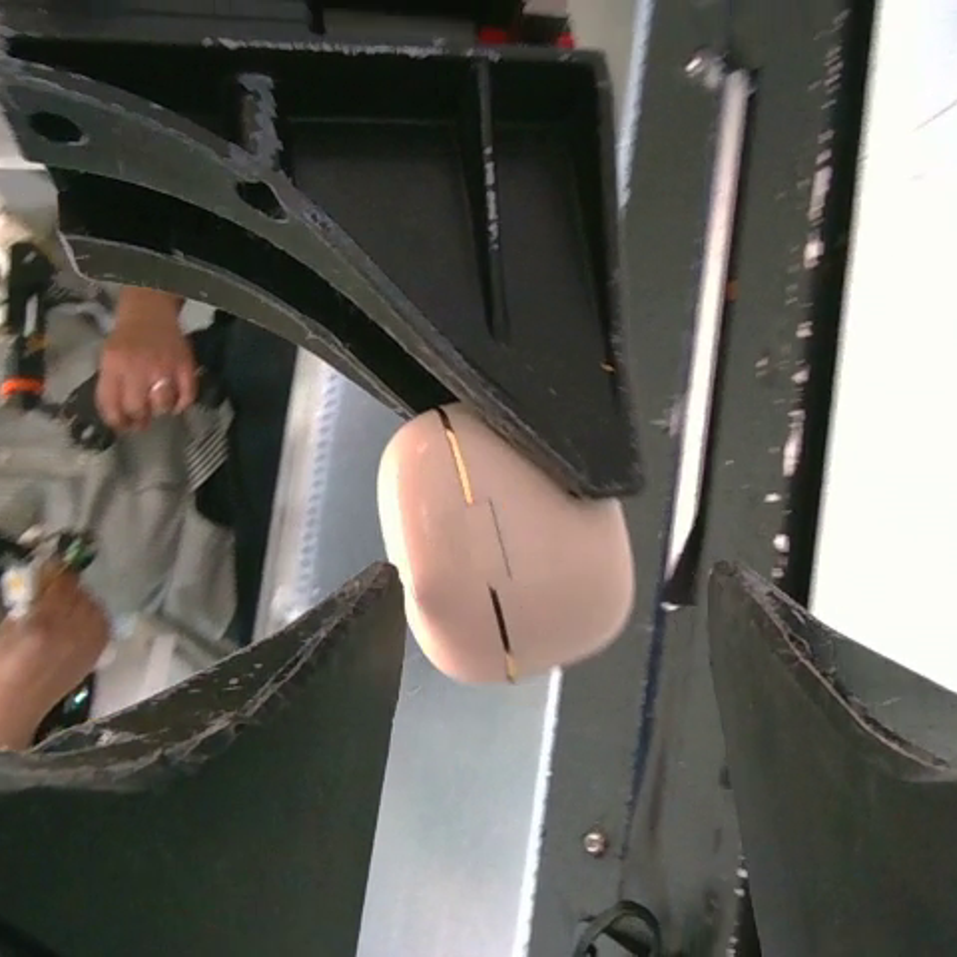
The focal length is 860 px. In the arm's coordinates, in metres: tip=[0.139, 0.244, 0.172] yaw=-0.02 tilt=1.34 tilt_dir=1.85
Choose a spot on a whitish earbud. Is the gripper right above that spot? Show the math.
Whitish earbud: pixel (505, 549)
Going straight down, the gripper lands at: (586, 587)
Error right in the picture ~ -0.005 m
Error up in the picture ~ 0.006 m
Picture right, in the arm's axes = (cos(yaw), sin(yaw)) = (cos(-0.02), sin(-0.02)) = (1.000, -0.020)
Picture up, in the arm's axes = (-sin(yaw), cos(yaw)) = (0.020, 1.000)
Move = error right * picture right + error up * picture up = -0.005 * (1.000, -0.020) + 0.006 * (0.020, 1.000) = (-0.005, 0.006) m
Target = tip + move = (0.139, 0.244) + (-0.005, 0.006) = (0.134, 0.250) m
Length of the move = sqrt((-0.005)**2 + 0.006**2) = 0.008 m
Lined up (within 0.02 m)? 0.008 < 0.02, so yes
